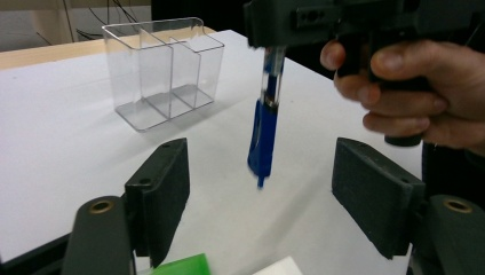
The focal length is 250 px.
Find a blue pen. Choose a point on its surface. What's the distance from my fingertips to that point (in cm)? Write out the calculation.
Where the fingertips would meet: at (263, 154), depth ≈ 11.4 cm
Blue pen: at (260, 157), depth ≈ 14.7 cm
Ahead = object depth − fingertip depth = 14.7 − 11.4 = 3.3 cm
Right of the fingertips ≈ 0.1 cm
Down from the fingertips ≈ 0.4 cm
Straight-line distance = √(ahead² + right² + down²) = √(3.3² + 0.1² + 0.4²) = 3.3 cm
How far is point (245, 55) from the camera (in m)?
0.531
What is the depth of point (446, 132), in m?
0.176
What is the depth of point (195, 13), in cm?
124.3
